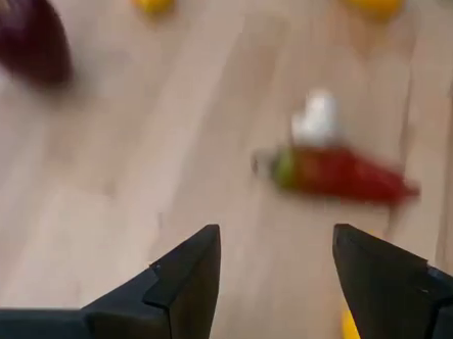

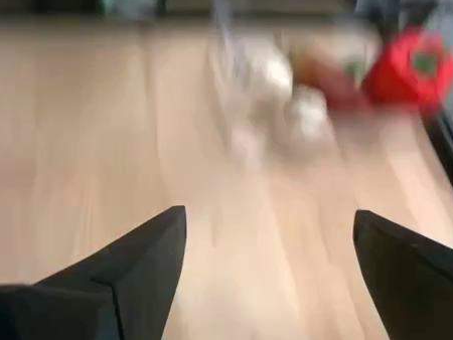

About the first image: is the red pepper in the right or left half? Right
